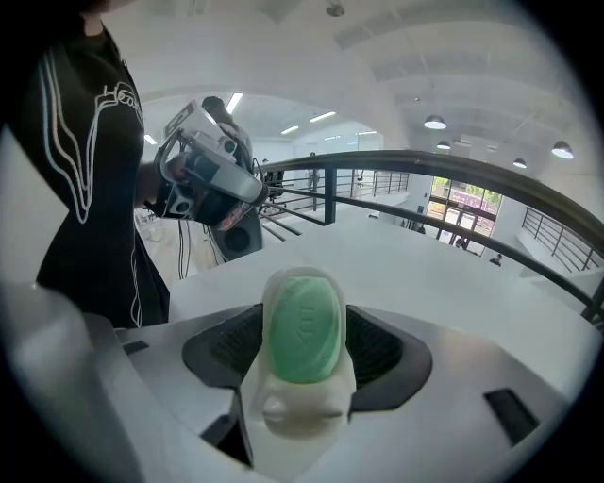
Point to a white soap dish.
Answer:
(299, 407)

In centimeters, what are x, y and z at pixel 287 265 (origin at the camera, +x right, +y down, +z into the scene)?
(-3.0, 5.7, 28.8)

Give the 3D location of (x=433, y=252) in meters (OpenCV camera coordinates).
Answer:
(0.371, 0.041, 0.316)

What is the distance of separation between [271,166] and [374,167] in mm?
1008

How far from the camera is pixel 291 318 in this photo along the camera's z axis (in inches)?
3.58

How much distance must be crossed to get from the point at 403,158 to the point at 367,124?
4557 mm

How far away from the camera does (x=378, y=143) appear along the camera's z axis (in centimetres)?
431.3

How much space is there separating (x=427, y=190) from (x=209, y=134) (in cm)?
822.6

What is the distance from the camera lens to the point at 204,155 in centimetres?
12.1

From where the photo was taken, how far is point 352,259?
304mm

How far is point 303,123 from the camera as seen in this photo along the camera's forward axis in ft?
15.750

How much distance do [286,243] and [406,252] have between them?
12.41 inches

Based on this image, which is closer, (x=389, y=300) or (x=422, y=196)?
(x=389, y=300)

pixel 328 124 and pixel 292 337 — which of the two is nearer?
pixel 292 337

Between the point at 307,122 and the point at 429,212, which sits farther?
the point at 429,212

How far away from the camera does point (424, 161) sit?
364 millimetres

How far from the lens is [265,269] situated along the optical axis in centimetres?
27.8

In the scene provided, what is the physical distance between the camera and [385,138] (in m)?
4.046
